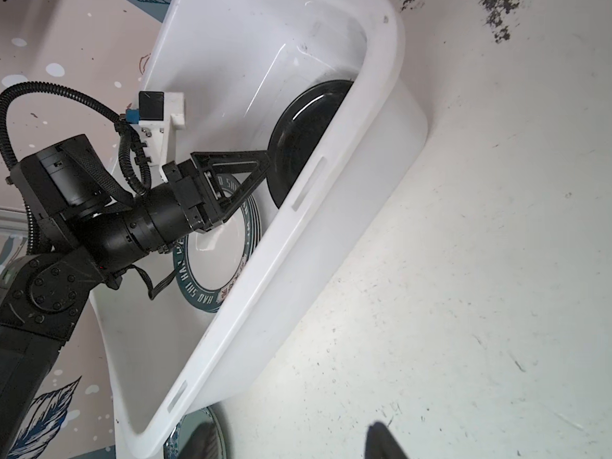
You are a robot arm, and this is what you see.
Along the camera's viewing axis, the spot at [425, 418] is 12 inches out.
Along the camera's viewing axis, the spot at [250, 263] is 10 inches out.
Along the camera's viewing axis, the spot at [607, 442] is 9 inches out.
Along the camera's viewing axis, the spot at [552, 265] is 10 inches out.
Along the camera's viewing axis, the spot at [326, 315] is 15 inches out.
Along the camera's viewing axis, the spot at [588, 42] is 11 inches out.
